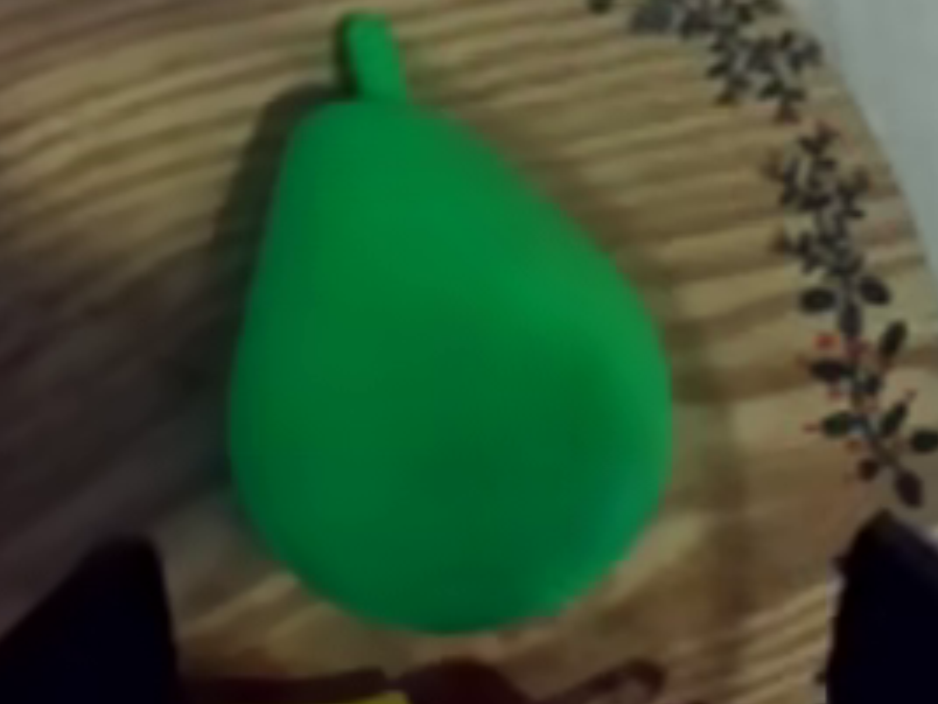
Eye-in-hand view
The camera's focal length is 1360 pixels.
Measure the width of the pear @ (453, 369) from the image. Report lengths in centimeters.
7.6
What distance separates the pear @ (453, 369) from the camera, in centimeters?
19.6
